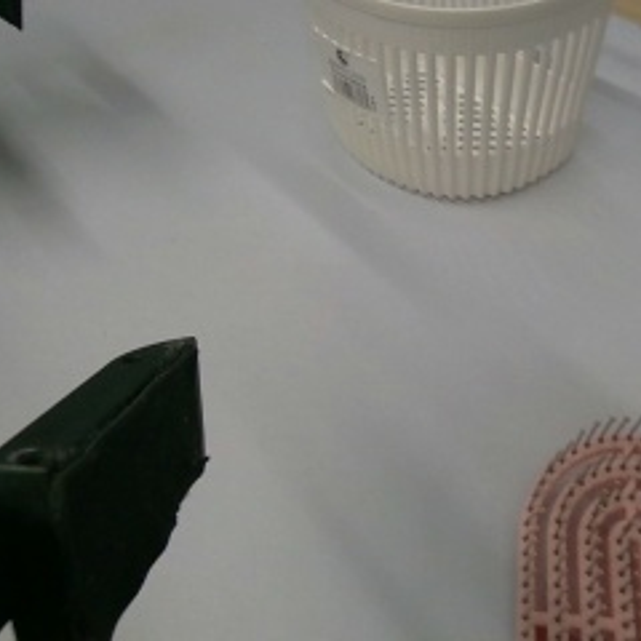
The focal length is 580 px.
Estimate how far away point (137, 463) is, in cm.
7.1
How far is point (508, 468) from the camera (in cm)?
21.4
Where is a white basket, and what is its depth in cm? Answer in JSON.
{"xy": [455, 76], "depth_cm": 24.2}
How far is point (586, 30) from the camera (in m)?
0.240
